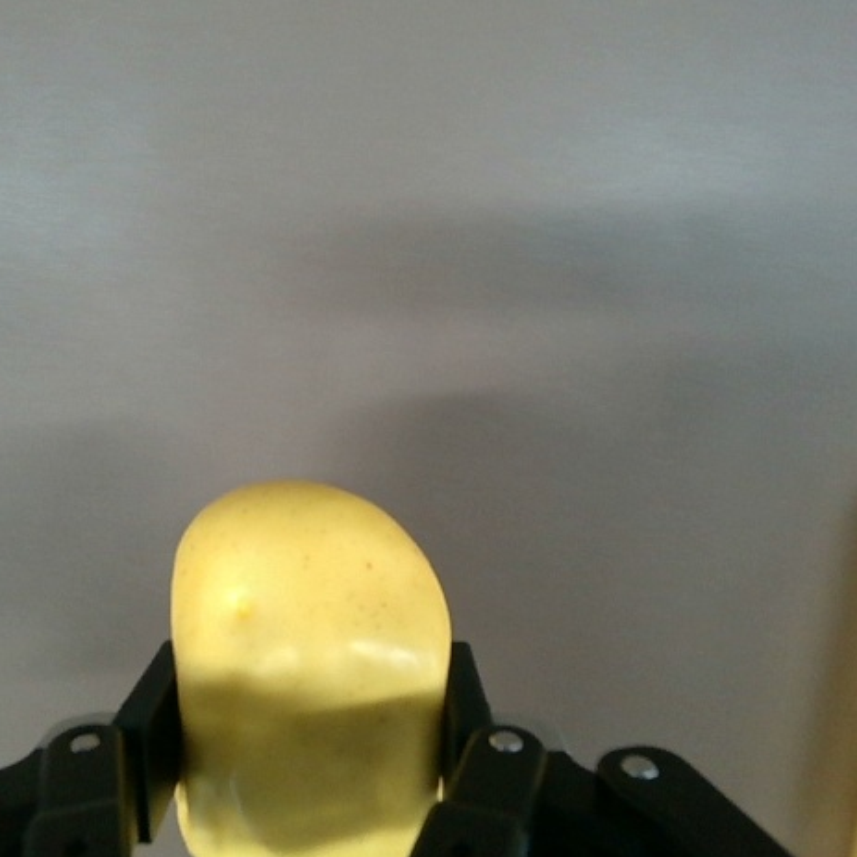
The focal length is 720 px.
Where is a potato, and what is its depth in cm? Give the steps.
Pixel: (308, 606)
Edges: (178, 677), (445, 677)
Size in the image = 445 - 178 = 267 px
Actual size ≈ 5.0 cm
Depth = focal length * actual size / size in the image = 720 * 5.0 / 267 = 13.5 cm
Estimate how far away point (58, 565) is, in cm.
25.2
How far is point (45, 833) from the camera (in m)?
0.088
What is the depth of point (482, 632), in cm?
27.6
